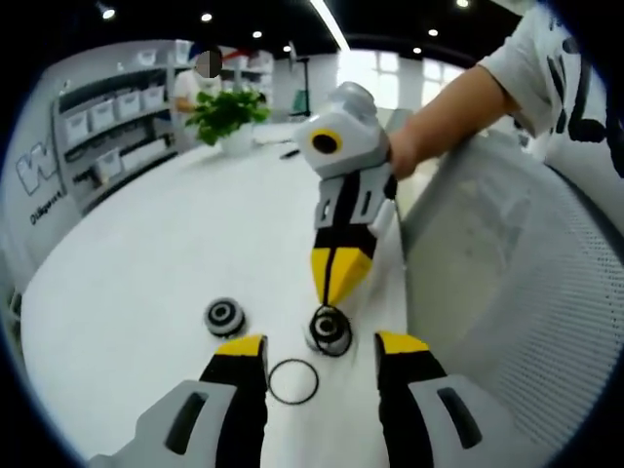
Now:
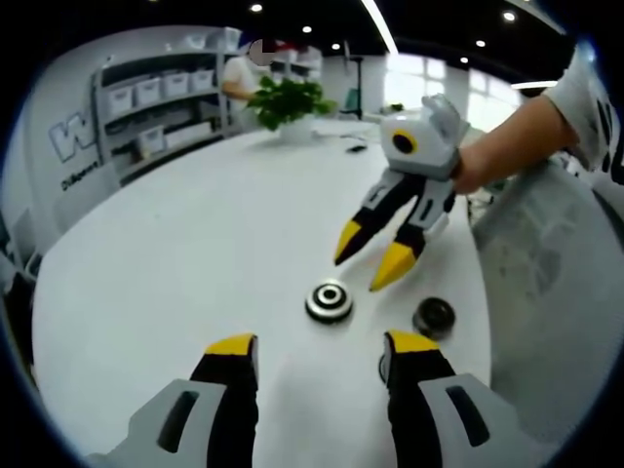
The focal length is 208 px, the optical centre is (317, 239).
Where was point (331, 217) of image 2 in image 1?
[245, 233]
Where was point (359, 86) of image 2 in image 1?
[306, 87]
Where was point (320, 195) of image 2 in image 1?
[241, 210]
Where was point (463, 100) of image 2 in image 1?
[417, 90]
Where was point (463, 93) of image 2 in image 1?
[417, 82]
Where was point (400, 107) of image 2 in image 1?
hidden
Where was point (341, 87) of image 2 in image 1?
[289, 90]
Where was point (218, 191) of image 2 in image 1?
[157, 216]
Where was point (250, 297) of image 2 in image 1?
[169, 317]
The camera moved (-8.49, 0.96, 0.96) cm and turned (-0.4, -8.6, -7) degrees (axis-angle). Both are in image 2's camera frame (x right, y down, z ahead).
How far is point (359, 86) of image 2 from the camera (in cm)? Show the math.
Same point in image 1: (306, 87)
Lens distortion: too large to triangulate
Depth ≈ 161.5 cm
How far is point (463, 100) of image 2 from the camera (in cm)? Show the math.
Same point in image 1: (417, 90)
Lens distortion: too large to triangulate
Depth ≈ 278.0 cm
